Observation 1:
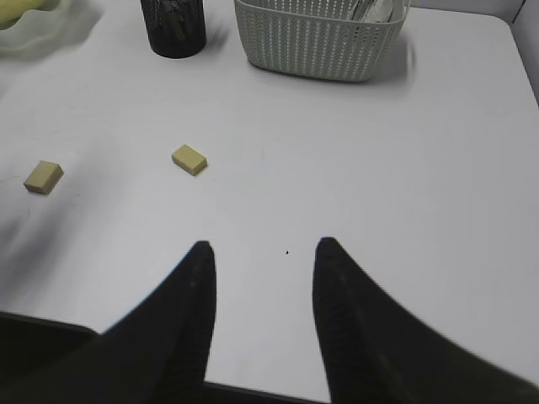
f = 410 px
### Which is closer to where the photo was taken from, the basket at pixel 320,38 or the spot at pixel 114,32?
the basket at pixel 320,38

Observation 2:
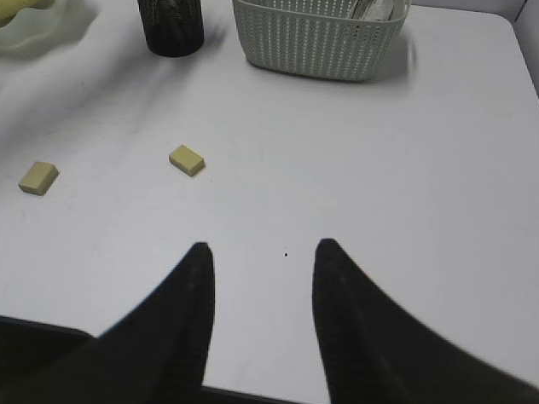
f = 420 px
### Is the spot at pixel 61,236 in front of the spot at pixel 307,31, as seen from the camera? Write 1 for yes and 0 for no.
1

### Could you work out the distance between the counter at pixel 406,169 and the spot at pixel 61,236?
about 331 millimeters

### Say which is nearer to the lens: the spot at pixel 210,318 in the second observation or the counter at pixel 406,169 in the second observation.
the spot at pixel 210,318 in the second observation

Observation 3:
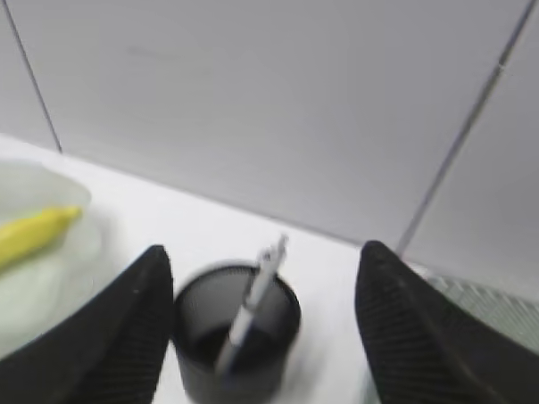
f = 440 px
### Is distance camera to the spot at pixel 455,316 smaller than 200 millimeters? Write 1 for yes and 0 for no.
1

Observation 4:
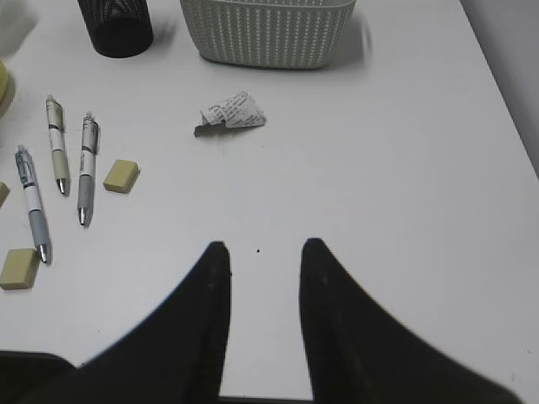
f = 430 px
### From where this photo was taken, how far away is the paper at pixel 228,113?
about 429 millimeters

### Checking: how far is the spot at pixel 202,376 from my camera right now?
about 75 millimeters

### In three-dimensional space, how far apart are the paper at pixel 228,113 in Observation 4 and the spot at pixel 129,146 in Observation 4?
about 105 millimeters

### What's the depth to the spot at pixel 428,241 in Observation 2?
about 376 millimeters

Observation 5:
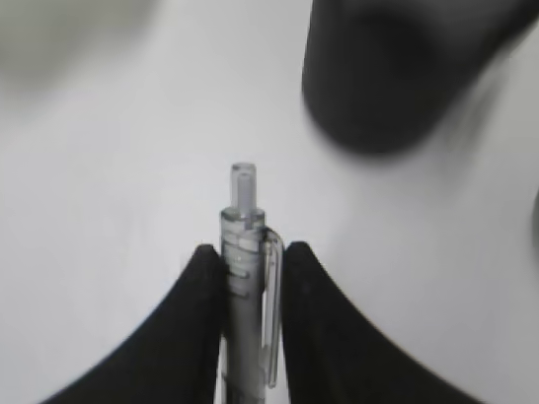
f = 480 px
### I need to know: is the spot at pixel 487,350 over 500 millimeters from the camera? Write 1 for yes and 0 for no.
0

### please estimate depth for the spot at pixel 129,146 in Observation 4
about 431 millimeters

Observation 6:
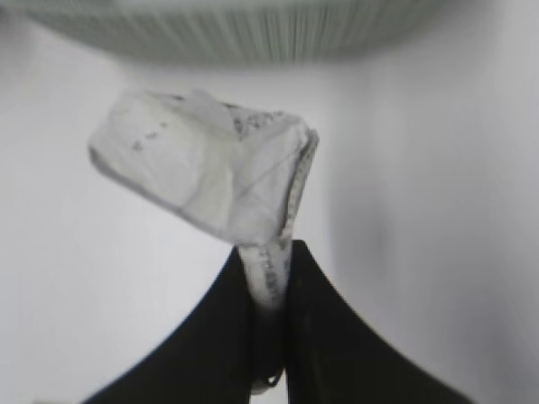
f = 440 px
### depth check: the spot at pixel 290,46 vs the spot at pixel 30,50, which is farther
the spot at pixel 30,50

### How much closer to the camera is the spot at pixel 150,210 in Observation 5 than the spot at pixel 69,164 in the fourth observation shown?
114 millimeters

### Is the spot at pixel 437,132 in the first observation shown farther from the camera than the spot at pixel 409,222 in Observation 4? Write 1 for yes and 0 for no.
1

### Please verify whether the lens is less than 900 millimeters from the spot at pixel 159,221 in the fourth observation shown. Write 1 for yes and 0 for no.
1

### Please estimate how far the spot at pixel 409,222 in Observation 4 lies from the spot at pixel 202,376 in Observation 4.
about 338 millimeters

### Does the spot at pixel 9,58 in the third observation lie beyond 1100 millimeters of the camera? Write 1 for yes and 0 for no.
0

